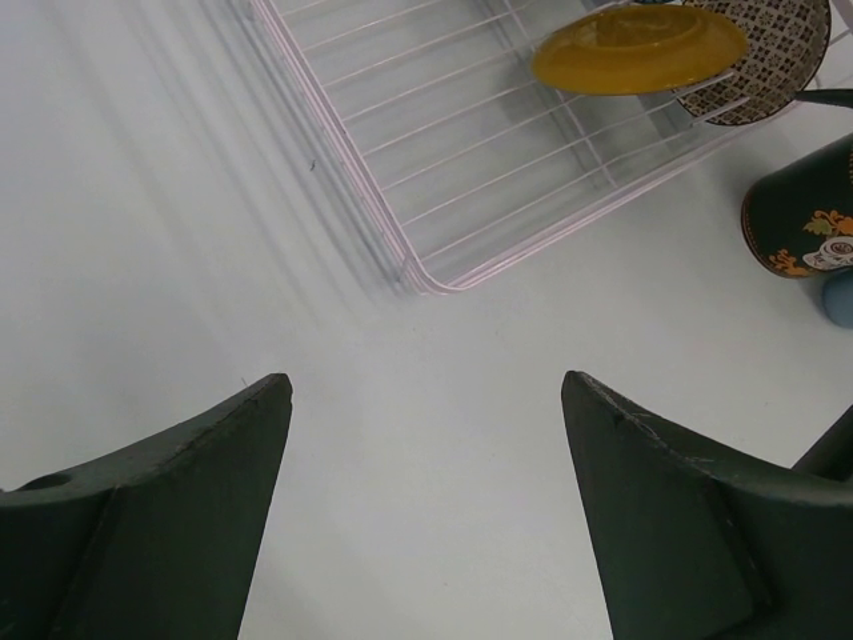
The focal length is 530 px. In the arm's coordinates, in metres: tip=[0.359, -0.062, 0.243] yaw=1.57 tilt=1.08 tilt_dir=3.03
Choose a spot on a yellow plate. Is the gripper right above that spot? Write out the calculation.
Yellow plate: pixel (627, 50)
Where the gripper would land: (368, 393)
Offset right in the picture ≈ 0.156 m
Offset up in the picture ≈ 0.218 m
Picture right, in the arm's axes = (cos(yaw), sin(yaw)) = (cos(1.57), sin(1.57)) = (0.001, 1.000)
Picture up, in the arm's axes = (-sin(yaw), cos(yaw)) = (-1.000, 0.001)
Move = offset right × picture right + offset up × picture up = 0.156 × (0.001, 1.000) + 0.218 × (-1.000, 0.001) = (-0.218, 0.156) m
New position = tip + move = (0.359, -0.062) + (-0.218, 0.156) = (0.141, 0.094) m
Length of the move = √((-0.218)² + 0.156²) = 0.268 m
Lined up (within 0.02 m)? 0.268 ≥ 0.02, so no
